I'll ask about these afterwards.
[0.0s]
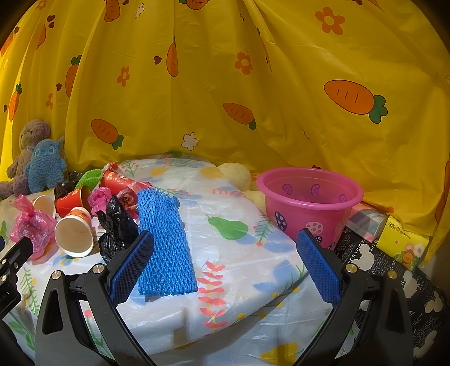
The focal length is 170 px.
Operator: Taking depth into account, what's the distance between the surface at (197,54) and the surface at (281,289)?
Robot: The 3D distance between the surface at (197,54) and the surface at (281,289) comes to 0.754m.
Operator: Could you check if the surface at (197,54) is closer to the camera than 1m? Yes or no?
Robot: yes
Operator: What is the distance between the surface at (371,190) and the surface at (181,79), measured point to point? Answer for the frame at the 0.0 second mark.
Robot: The surface at (371,190) and the surface at (181,79) are 0.690m apart.
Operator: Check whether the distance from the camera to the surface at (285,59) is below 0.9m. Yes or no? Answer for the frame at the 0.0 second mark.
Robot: yes
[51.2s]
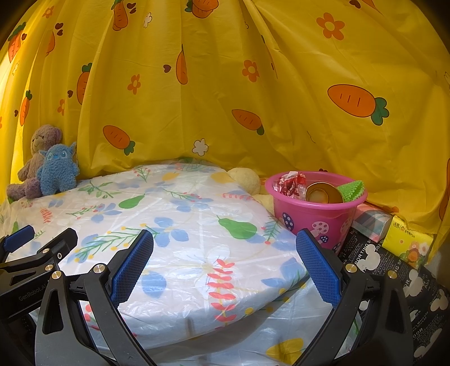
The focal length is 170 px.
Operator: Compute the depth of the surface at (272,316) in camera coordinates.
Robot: The z-distance from the camera to the surface at (272,316) is 0.203m.
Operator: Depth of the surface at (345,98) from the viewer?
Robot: The distance between the lens and the surface at (345,98) is 0.311m.
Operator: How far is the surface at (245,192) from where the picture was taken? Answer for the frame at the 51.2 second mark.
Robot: The distance between the lens and the surface at (245,192) is 0.494m.
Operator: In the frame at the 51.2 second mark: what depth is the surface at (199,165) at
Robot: The range from the camera to the surface at (199,165) is 0.669m.
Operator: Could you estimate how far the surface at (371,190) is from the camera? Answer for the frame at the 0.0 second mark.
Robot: The camera is separated from the surface at (371,190) by 0.340m.
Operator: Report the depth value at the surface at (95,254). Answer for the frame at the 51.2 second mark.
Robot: The surface at (95,254) sits 0.222m from the camera.
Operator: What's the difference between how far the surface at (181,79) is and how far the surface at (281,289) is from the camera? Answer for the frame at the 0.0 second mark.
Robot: Along the depth axis, the surface at (181,79) lies beyond the surface at (281,289) by 0.328m.
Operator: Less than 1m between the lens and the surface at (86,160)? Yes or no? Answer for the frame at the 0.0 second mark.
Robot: yes
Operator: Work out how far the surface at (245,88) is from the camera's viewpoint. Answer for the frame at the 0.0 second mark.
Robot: Judging by eye, the surface at (245,88) is 0.540m from the camera.
